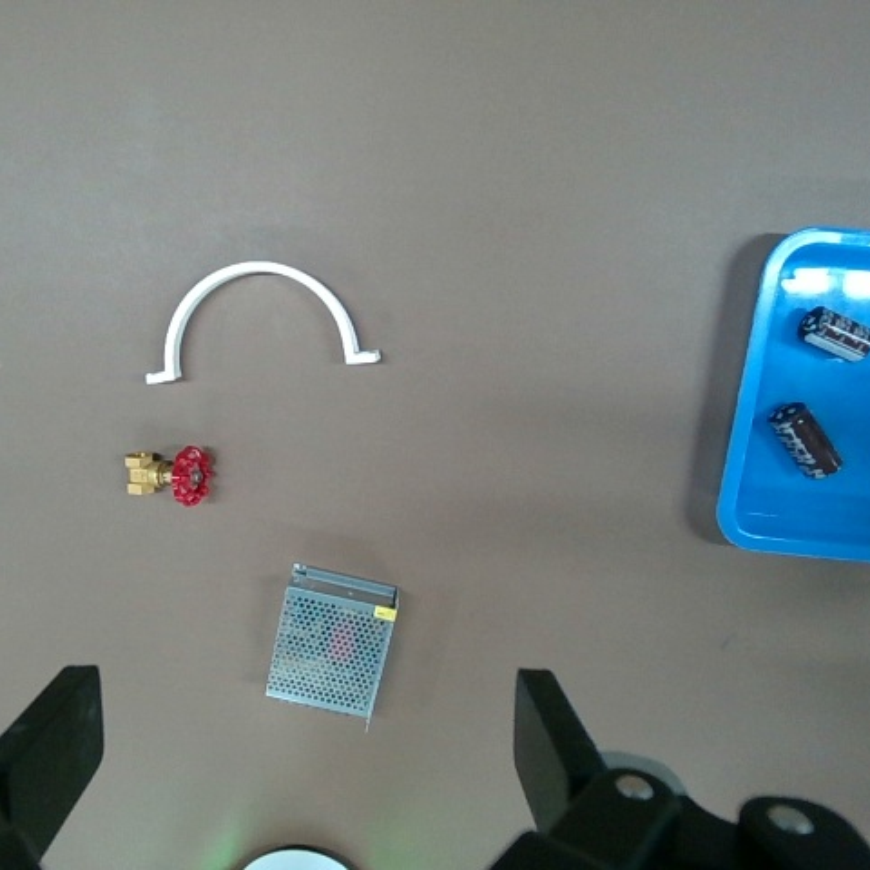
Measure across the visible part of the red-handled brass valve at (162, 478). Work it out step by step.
Real size ≈ 7.3 cm
Edges: (128, 481), (212, 475)
Apparent size = √((212 - 128)² + (481 - 475)²) = 84 px
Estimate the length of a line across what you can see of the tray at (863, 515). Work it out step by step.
Real size ≈ 26.8 cm
Edges: (821, 229), (821, 557)
Apparent size = 557 - 229 = 328 px
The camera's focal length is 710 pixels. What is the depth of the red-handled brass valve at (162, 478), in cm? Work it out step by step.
Depth = focal length × real size / apparent size = 710 × 7.3 / 84 = 61.7 cm
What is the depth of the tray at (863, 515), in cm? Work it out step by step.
Depth = focal length × real size / apparent size = 710 × 26.8 / 328 = 58.0 cm
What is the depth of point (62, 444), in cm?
64.0
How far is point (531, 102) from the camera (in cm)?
56.0
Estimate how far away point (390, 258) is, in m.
0.590
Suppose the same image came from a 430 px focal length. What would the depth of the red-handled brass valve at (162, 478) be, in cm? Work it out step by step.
Depth = focal length × real size / apparent size = 430 × 7.3 / 84 = 37.4 cm
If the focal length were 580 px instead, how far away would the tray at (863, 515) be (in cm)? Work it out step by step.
Depth = focal length × real size / apparent size = 580 × 26.8 / 328 = 47.4 cm
